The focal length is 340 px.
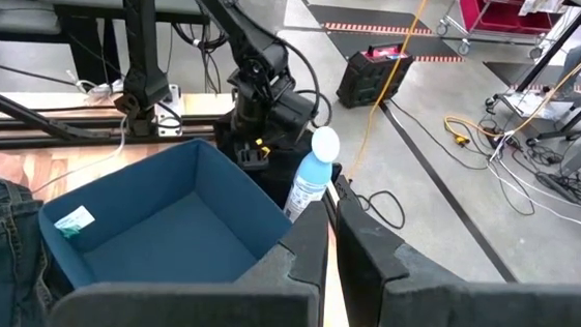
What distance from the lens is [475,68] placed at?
11.075ft

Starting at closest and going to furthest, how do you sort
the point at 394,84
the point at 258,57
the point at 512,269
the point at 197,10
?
the point at 258,57, the point at 197,10, the point at 512,269, the point at 394,84

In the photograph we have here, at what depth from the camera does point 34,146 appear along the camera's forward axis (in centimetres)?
65.2

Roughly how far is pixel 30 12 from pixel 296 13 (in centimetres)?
272.1

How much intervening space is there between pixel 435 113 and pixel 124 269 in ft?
8.493

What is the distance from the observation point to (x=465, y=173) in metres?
2.233

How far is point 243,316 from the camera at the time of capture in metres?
0.034

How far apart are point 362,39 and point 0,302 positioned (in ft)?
10.532

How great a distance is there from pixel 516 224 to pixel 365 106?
4.045 ft

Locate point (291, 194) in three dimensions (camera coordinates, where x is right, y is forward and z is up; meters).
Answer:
(0.002, 0.620, -0.056)

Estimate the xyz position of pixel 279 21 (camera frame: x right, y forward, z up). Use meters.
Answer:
(-0.080, 2.360, 1.009)

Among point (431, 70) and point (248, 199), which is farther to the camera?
point (431, 70)

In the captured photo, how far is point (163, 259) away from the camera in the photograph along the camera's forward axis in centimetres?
58.5

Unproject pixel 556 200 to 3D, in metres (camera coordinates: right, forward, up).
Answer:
(1.828, 2.260, -0.253)

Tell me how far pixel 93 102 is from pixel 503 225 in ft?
7.159

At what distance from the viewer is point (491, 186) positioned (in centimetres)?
220.3

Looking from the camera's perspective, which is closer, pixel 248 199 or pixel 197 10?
pixel 248 199

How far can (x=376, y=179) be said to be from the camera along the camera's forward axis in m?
2.009

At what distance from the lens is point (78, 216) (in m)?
0.515

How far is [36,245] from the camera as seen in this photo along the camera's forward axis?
479mm

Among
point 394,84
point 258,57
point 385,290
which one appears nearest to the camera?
point 385,290

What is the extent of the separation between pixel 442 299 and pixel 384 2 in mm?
4591

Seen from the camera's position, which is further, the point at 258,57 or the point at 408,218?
the point at 408,218
